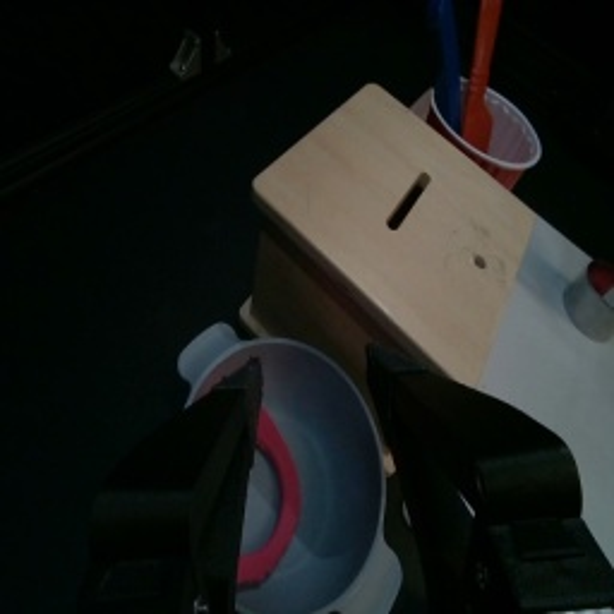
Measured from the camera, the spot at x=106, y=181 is 35.7 centimeters away.
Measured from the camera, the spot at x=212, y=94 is 44.7 centimeters away.
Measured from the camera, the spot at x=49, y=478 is 23.9 centimeters away.
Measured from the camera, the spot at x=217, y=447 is 8.5 centimeters away.
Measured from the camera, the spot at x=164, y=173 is 37.7 centimeters away.
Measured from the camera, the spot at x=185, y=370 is 28.1 centimeters away.
